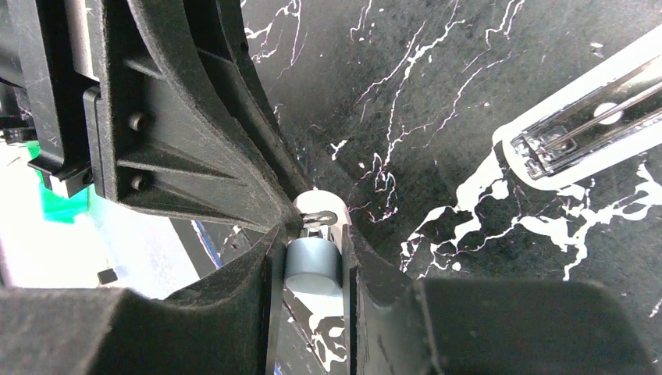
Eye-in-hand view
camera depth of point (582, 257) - 12.6 cm
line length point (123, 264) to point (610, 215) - 70.9 cm
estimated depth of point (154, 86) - 12.1 cm
